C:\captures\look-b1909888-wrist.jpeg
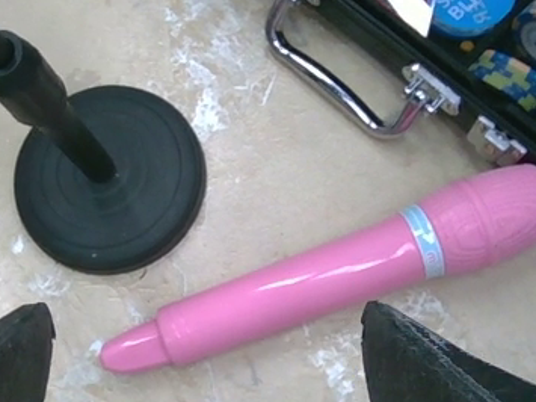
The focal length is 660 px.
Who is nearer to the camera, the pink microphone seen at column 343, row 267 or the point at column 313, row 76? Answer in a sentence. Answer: Pretty sure it's the pink microphone seen at column 343, row 267.
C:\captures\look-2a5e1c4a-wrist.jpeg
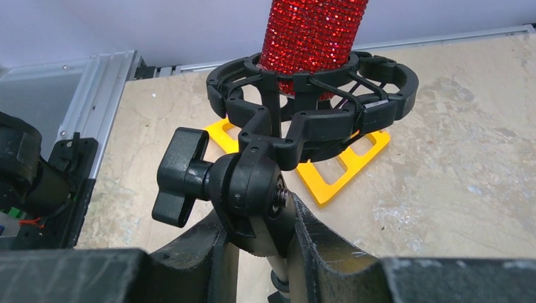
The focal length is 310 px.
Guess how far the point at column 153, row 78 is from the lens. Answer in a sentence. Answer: Its depth is about 53.5cm.
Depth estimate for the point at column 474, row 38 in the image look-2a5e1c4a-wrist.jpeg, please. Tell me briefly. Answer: 49.5cm or so.
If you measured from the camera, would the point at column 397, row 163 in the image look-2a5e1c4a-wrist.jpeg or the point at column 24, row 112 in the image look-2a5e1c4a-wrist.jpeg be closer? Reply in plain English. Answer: The point at column 397, row 163 in the image look-2a5e1c4a-wrist.jpeg, by the look of it.
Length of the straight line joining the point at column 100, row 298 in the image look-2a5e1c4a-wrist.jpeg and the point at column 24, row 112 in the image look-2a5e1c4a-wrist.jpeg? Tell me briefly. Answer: About 65.5cm, straight-line.
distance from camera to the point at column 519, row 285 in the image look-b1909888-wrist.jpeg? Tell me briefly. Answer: Roughly 34.7cm.
